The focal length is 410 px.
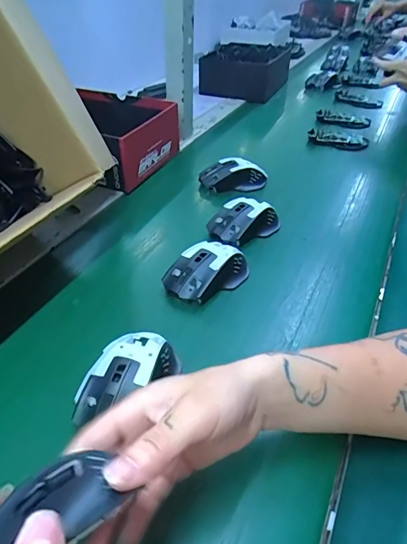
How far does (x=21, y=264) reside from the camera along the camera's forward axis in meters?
0.510

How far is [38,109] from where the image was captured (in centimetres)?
44.1

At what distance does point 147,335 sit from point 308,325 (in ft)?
0.560

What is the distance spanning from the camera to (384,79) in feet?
2.816

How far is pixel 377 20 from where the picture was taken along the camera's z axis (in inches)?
65.09

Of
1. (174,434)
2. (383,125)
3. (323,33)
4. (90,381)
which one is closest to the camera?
(174,434)

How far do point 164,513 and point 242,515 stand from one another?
5.9 cm

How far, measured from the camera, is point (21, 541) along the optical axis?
0.165 metres

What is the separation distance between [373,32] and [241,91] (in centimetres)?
98.3

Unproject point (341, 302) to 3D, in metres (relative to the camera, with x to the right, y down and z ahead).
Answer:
(0.159, 0.035, 0.471)

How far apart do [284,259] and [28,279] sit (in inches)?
13.93

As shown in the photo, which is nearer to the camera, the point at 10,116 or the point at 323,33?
the point at 10,116

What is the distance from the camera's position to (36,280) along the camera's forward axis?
57.4 cm

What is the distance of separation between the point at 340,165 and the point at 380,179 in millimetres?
86

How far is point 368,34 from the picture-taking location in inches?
63.59

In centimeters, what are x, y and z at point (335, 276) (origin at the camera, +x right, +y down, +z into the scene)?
(16.2, 0.5, 50.0)

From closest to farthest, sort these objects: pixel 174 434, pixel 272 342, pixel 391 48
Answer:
pixel 174 434, pixel 272 342, pixel 391 48

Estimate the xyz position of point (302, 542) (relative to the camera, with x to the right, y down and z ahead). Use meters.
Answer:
(0.070, 0.189, 0.286)

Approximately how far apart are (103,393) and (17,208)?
0.271 metres

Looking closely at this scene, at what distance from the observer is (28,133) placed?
46.6 cm

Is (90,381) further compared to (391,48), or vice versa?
(391,48)

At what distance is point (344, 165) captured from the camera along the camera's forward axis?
0.850 meters
